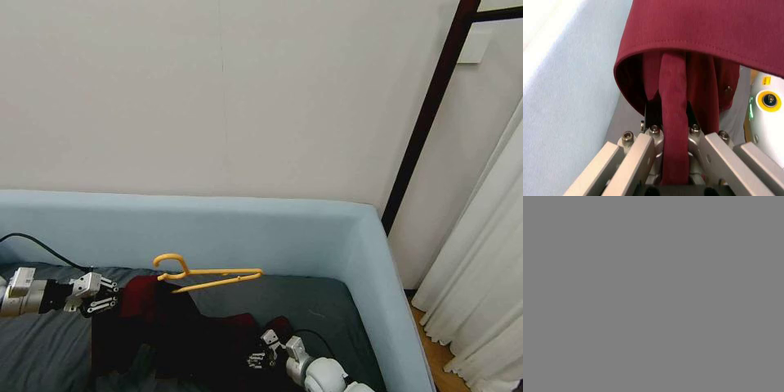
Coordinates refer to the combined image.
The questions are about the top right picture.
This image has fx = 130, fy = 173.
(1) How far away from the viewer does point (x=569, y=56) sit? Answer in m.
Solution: Somewhere near 0.510 metres.
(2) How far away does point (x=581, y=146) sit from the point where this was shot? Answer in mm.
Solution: Point (x=581, y=146) sits about 559 millimetres away.
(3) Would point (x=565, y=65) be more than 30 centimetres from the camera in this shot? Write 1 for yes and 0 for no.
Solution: 1
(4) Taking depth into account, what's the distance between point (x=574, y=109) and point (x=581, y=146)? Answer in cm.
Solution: Looks like 12.6 centimetres.
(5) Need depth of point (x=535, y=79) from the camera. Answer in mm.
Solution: Approximately 429 millimetres.
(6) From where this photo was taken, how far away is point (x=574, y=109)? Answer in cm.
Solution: About 52.9 centimetres.
